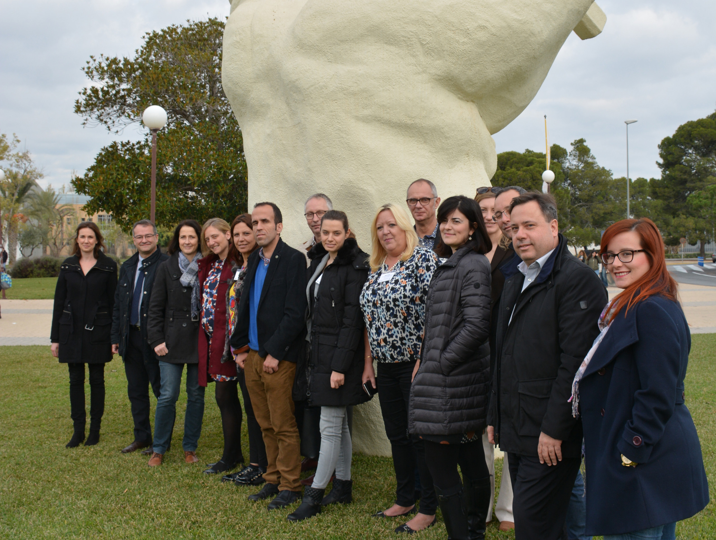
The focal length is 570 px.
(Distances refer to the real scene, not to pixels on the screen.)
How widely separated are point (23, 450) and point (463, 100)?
4851 millimetres

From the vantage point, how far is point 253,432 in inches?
167

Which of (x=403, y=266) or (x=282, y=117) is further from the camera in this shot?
(x=282, y=117)

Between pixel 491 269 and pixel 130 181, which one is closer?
pixel 491 269

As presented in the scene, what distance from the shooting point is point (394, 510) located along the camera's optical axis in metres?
3.52

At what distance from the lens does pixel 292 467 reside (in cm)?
381

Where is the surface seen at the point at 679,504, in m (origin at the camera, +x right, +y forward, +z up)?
(1.05, 1.85, -0.76)

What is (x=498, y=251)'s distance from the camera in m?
3.23

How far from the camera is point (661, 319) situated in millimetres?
1876

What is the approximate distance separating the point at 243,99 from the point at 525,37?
257 cm

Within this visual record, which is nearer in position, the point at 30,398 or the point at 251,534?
the point at 251,534

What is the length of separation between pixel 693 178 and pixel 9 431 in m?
47.1

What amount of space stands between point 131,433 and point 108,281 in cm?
148

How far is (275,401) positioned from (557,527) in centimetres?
204

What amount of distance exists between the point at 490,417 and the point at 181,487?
2.57 metres

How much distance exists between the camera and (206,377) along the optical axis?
447cm

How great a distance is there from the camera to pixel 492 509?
3.47 m

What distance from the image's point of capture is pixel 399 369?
3334 mm

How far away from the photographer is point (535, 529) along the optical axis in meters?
2.24

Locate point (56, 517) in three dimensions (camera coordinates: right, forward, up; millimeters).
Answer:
(-1890, 3562, -1548)

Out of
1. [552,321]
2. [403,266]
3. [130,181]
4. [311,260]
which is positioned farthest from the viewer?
[130,181]

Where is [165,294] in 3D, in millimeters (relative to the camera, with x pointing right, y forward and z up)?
(-1557, 4605, -201)

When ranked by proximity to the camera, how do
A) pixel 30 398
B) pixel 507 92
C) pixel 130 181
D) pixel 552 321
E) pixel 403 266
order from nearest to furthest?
pixel 552 321
pixel 403 266
pixel 507 92
pixel 30 398
pixel 130 181
